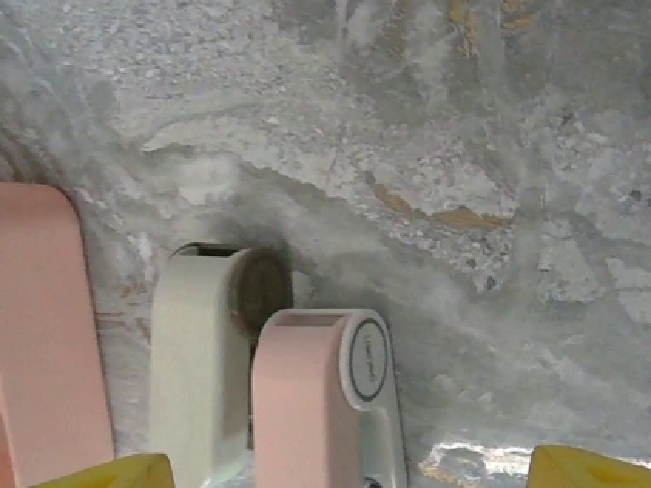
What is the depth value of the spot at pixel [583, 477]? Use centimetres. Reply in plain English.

From the lens, the spot at pixel [583, 477] is about 7.7 centimetres away.

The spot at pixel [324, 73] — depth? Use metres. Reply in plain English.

Along the camera's viewing axis, the spot at pixel [324, 73] is 0.161 metres out.

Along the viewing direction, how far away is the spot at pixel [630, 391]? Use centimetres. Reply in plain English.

Measured from the camera, the spot at pixel [630, 391] is 13.7 centimetres away.

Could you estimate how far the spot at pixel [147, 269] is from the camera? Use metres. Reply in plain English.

The camera is separated from the spot at pixel [147, 269] by 0.208 metres.

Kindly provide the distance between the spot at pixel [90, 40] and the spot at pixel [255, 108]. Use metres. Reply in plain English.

The estimated distance from the spot at pixel [255, 108] to the spot at pixel [90, 40] is 0.070 metres.

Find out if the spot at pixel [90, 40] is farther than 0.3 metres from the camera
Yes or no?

no

